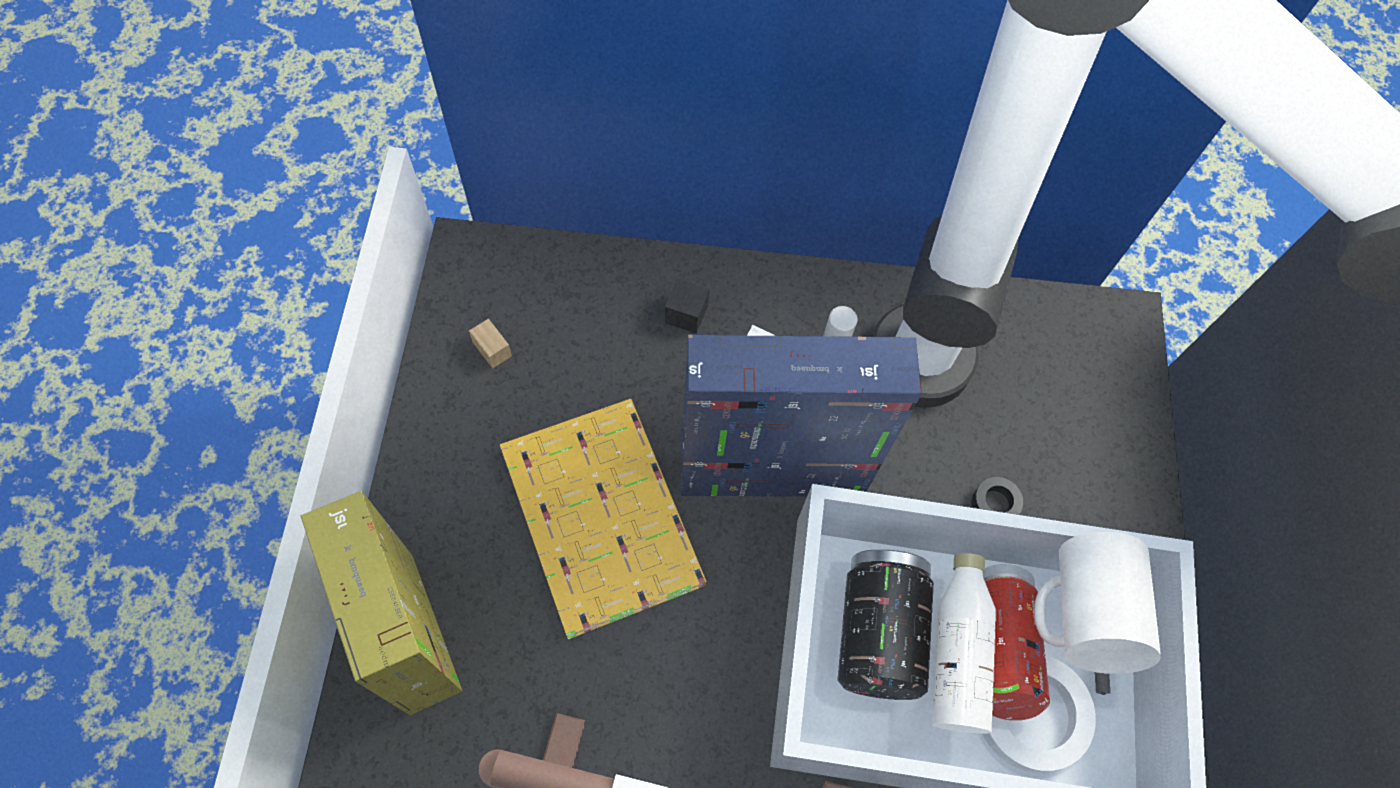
Which one is more in the foreground, the block @ (x=686, y=305) or the box @ (x=792, y=411)? box
Find the real distance, not the image one, between pixel (x=1314, y=191) and the jar @ (x=887, y=625). Give it in m. 0.524
Tell me which of the jar @ (x=887, y=625) and pixel (x=1198, y=264) sits nearer to the lens. jar @ (x=887, y=625)
